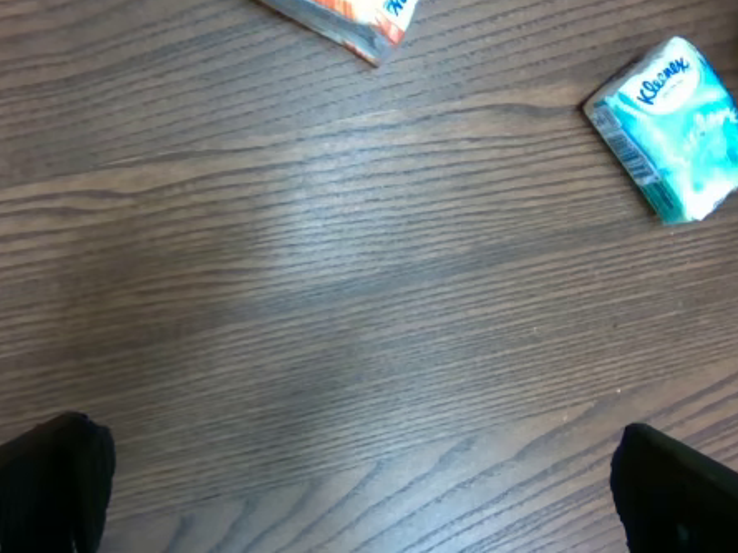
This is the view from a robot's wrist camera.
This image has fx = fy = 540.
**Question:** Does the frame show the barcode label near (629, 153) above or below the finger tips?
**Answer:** In the frame, the barcode label near (629, 153) is above the finger tips.

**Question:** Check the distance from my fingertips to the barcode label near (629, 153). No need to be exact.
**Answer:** Looks like 22 cm.

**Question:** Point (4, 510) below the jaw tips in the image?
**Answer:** Yes.

